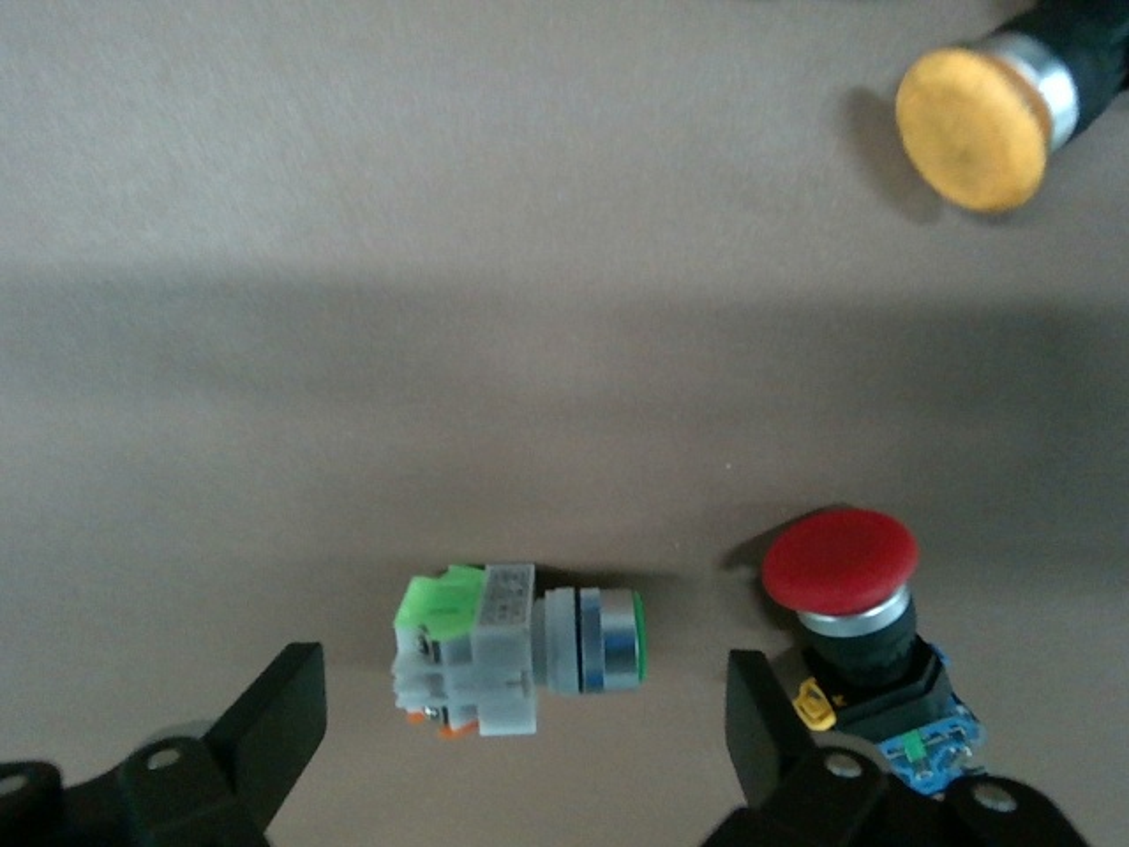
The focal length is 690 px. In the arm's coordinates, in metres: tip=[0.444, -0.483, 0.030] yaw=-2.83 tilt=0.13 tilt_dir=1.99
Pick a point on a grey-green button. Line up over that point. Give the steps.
Grey-green button: pixel (512, 644)
Where the gripper would land: (527, 682)
Gap right in the picture ≈ -0.003 m
Gap up in the picture ≈ 0.009 m
Picture right, in the arm's axes = (cos(yaw), sin(yaw)) = (cos(-2.83), sin(-2.83)) = (-0.952, -0.307)
Picture up, in the arm's axes = (-sin(yaw), cos(yaw)) = (0.307, -0.952)
Move = gap right × picture right + gap up × picture up = -0.003 × (-0.952, -0.307) + 0.009 × (0.307, -0.952) = (0.006, -0.008) m
Goal = tip + move = (0.444, -0.483) + (0.006, -0.008) = (0.450, -0.491) m
Length of the move = √(0.006² + (-0.008)²) = 0.010 m
Lined up before moving (within 0.02 m)? 0.010 < 0.02, so yes
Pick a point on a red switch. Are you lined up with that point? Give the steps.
Red switch: pixel (847, 592)
Where the gripper would land: (527, 682)
Gap right in the picture ≈ 0.080 m
Gap up in the picture ≈ 0.019 m
Picture right, in the arm's axes = (cos(yaw), sin(yaw)) = (cos(-2.83), sin(-2.83)) = (-0.952, -0.307)
Picture up, in the arm's axes = (-sin(yaw), cos(yaw)) = (0.307, -0.952)
Move = gap right × picture right + gap up × picture up = 0.080 × (-0.952, -0.307) + 0.019 × (0.307, -0.952) = (-0.070, -0.043) m
Goal = tip + move = (0.444, -0.483) + (-0.070, -0.043) = (0.374, -0.526) m
Length of the move = √((-0.070)² + (-0.043)²) = 0.082 m
Lined up (within 0.02 m)? 0.082 ≥ 0.02, so no
